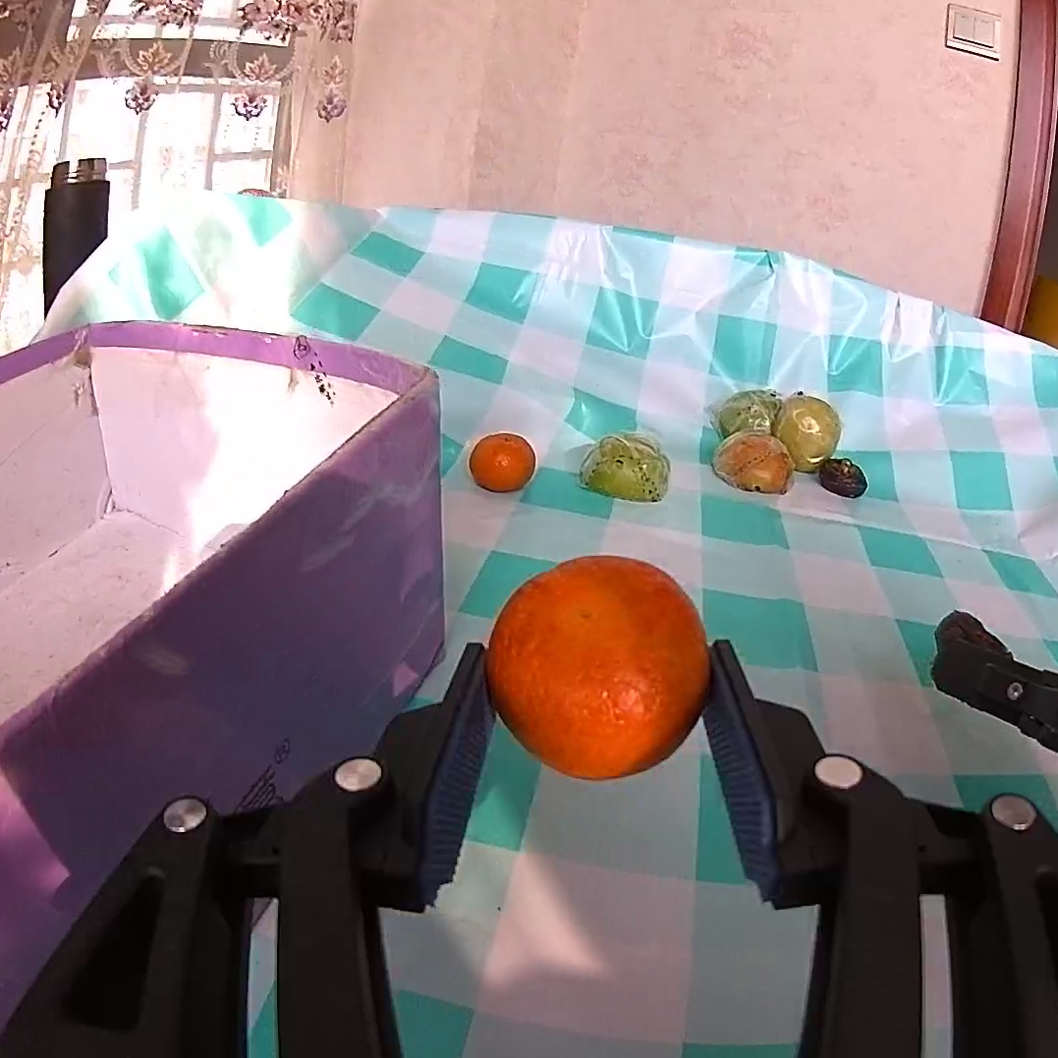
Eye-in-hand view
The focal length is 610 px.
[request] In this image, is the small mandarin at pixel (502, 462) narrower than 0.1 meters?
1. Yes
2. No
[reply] 1.
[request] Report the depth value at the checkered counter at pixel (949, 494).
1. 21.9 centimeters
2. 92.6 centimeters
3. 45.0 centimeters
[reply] 3.
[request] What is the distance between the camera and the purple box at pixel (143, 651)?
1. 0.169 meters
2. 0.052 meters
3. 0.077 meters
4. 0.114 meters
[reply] 3.
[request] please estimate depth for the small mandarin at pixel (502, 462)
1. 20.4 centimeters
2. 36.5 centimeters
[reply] 2.
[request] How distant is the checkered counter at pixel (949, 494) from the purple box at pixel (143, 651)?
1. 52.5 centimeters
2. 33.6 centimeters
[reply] 1.
